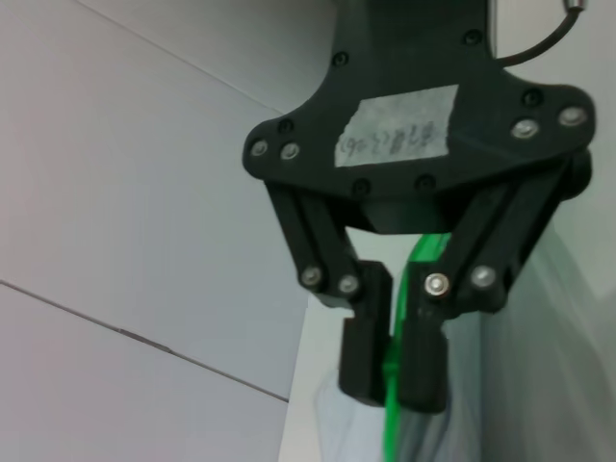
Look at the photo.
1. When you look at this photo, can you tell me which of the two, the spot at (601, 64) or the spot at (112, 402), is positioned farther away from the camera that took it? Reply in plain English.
The spot at (112, 402) sits farther back.
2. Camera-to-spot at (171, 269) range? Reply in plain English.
It's 22.6 in away.
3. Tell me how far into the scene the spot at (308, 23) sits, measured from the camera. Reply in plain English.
I'd say 37.1 in.
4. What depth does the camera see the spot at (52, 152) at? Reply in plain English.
About 22.5 in from the camera.
